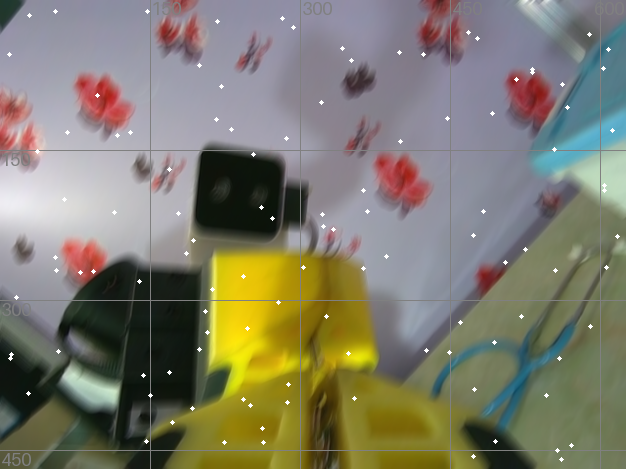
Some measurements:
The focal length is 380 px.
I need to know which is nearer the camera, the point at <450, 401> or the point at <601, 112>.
the point at <601, 112>
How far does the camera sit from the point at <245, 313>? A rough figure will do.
10cm
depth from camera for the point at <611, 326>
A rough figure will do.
38cm
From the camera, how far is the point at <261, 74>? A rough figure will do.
67cm
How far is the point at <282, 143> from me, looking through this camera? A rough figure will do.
68cm
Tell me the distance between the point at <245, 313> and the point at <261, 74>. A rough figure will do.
66cm
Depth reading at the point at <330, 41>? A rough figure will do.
67cm
